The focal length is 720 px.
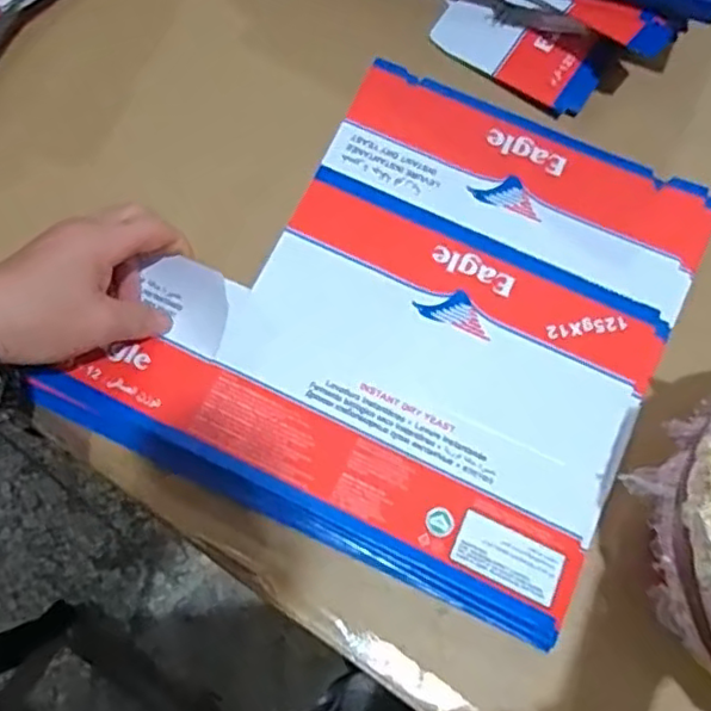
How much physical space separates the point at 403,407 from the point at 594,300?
140 mm

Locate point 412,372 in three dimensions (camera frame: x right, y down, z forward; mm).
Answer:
(34, 10, 437)

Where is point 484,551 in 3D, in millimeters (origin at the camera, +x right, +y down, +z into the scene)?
(70, 106, 405)

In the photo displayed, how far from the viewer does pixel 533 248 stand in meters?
0.464

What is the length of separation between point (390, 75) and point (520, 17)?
3.90 inches

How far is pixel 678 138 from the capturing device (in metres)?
0.489

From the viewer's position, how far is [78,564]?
1.117 metres

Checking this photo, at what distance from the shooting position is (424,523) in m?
0.407

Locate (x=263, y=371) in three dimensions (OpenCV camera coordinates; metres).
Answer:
(-0.055, 0.009, 0.429)

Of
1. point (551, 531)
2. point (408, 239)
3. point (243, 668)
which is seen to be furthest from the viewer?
point (243, 668)

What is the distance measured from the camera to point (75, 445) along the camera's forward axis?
0.430 m

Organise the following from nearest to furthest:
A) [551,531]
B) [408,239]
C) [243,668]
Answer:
[551,531], [408,239], [243,668]

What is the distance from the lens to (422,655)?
40.9 cm

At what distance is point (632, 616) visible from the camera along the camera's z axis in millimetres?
414

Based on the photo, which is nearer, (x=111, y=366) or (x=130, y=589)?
(x=111, y=366)

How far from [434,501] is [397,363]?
3.27 inches

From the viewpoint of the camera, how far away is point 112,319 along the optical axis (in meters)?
0.378

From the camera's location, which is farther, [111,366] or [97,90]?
[97,90]

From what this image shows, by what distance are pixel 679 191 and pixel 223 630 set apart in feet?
3.011

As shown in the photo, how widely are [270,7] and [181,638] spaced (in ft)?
3.028

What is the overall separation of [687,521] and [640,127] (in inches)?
10.88

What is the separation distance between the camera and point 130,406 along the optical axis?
41.7 centimetres

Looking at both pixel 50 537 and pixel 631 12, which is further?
pixel 50 537
